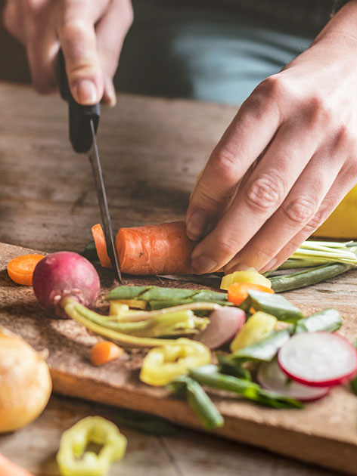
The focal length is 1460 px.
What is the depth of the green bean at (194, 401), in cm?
65.5
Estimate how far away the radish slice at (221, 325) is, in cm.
68.8
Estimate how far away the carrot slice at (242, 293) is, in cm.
71.6
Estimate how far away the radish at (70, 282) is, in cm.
70.8
